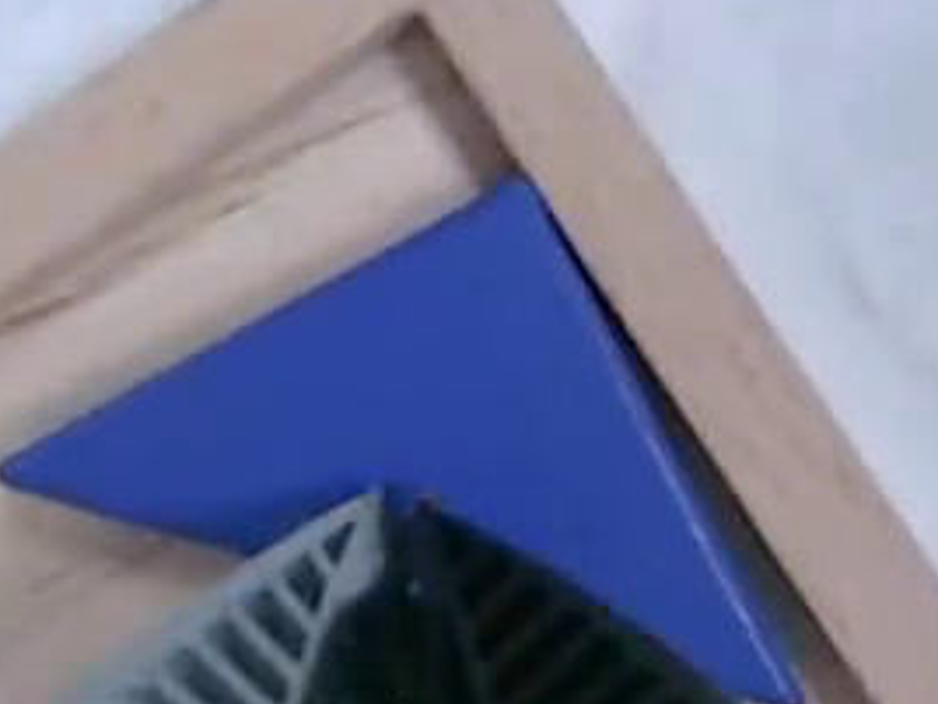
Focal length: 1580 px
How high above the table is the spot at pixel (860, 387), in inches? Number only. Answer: 0.0
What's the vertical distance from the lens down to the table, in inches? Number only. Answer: 5.1
